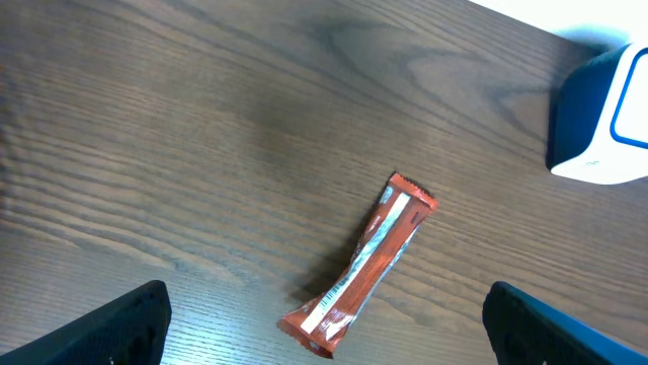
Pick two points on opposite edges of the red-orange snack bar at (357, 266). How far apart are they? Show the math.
Physical size ~ 17.2 cm
Edge pixels: (302, 343), (416, 186)
Apparent size = sqrt((416 - 302)**2 + (343 - 186)**2) = 194 px
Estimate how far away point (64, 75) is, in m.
0.28
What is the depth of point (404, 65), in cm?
34.1
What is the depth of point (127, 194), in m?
0.28
